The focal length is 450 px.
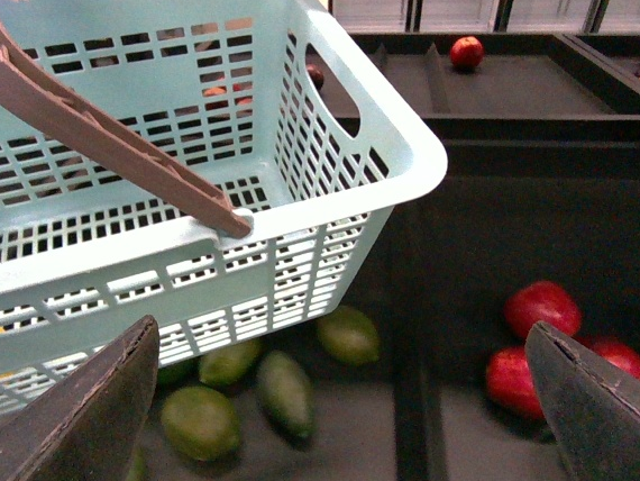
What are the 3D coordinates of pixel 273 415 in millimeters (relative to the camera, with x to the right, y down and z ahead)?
(-46, 171, 438)

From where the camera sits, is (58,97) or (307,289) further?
(307,289)

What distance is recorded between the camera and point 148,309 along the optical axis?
0.240 m

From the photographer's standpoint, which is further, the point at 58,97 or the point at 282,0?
the point at 282,0

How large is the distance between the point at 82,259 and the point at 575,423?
6.89 inches

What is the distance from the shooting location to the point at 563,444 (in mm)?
90

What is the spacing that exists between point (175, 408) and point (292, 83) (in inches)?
11.96

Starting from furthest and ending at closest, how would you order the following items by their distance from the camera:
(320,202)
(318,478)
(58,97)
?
(318,478)
(320,202)
(58,97)

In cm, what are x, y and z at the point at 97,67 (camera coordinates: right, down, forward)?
(-19.1, -14.8, 37.3)

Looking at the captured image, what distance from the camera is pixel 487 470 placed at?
1.416 feet

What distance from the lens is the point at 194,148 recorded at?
466mm

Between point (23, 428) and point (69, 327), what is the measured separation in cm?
18.3

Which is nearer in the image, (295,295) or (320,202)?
(320,202)

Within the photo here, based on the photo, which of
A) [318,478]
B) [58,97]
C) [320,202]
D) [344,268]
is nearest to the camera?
[58,97]

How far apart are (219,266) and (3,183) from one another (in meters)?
0.302

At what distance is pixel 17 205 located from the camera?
0.419 meters

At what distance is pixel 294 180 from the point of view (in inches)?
16.94

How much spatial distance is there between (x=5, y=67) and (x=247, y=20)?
300 mm

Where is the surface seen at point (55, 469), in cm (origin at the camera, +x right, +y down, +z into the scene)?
(-3.9, 3.3, 6.4)

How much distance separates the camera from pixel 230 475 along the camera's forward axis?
0.416 m

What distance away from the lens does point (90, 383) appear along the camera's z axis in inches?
2.92

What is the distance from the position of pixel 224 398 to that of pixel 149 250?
10.67 inches

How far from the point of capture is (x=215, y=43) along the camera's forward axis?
40.4 cm
